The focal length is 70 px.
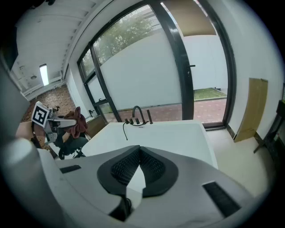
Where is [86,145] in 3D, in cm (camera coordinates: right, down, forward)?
(-85.1, 48.5, 79.8)

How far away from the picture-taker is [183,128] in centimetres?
66.7

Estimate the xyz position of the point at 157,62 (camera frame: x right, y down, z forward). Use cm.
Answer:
(24.0, -77.8, 87.2)

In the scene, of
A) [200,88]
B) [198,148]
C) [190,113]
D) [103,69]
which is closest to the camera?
[198,148]

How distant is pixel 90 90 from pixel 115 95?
1149 mm

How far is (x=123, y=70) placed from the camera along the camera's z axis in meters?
1.12

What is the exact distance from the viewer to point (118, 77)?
1.23 m

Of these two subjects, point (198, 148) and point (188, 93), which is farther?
point (188, 93)

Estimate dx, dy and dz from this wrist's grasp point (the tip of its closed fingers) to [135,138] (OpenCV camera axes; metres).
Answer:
(-0.098, 0.350, 0.916)

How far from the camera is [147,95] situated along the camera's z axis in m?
1.21

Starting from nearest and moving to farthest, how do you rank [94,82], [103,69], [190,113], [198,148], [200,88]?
[198,148] → [200,88] → [190,113] → [103,69] → [94,82]

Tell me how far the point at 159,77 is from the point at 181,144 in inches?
39.20

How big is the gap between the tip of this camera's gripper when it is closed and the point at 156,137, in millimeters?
828

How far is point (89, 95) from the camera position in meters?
1.82

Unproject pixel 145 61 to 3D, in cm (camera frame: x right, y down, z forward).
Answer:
(5.9, -82.4, 92.6)

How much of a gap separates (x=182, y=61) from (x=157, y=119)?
45.91 inches

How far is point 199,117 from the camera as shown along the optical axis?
4.830 feet

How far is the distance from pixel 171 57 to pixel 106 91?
1498 mm

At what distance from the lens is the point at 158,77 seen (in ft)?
3.22

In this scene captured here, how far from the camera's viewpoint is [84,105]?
1.75m

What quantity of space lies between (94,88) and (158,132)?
80.91 inches

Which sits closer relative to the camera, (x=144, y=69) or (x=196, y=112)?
(x=144, y=69)

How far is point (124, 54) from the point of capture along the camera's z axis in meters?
0.96

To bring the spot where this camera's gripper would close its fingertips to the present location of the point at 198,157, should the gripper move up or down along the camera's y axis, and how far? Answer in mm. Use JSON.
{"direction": "down", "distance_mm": 278}

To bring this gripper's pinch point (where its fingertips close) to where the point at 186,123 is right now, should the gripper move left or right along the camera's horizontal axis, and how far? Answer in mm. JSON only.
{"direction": "right", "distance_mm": 495}

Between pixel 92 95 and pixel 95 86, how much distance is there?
0.49 m
